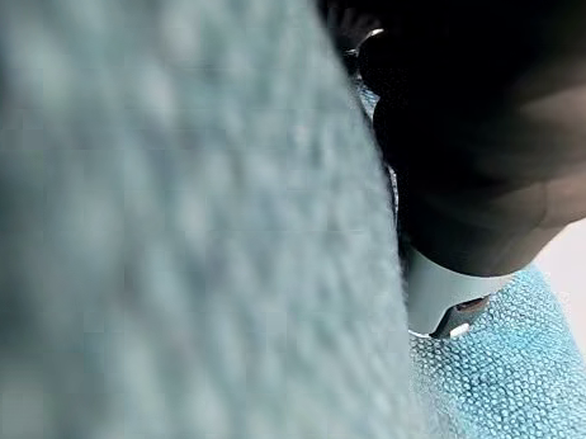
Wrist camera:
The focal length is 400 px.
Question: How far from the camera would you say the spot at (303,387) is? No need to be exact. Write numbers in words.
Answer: six centimetres

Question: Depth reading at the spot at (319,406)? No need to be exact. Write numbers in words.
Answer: six centimetres

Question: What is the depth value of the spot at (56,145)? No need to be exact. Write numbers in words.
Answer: five centimetres

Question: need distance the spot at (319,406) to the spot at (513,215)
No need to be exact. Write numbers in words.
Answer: four centimetres

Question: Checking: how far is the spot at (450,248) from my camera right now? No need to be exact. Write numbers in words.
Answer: eight centimetres

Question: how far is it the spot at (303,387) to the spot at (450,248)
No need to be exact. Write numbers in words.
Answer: four centimetres

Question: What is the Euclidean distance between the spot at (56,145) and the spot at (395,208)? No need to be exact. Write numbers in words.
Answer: six centimetres

